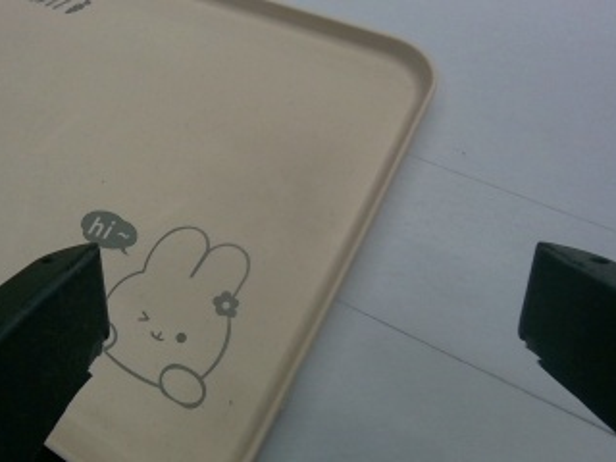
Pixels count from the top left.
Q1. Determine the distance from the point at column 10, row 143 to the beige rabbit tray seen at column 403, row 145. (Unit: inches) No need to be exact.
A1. about 9 in

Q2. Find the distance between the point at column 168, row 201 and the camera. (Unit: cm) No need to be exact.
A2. about 21 cm

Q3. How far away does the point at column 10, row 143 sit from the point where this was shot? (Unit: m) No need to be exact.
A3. about 0.23 m

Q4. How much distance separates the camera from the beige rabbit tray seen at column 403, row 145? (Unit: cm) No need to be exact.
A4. about 22 cm

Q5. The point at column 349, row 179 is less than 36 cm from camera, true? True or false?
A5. true

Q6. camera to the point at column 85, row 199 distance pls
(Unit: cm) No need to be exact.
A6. about 21 cm

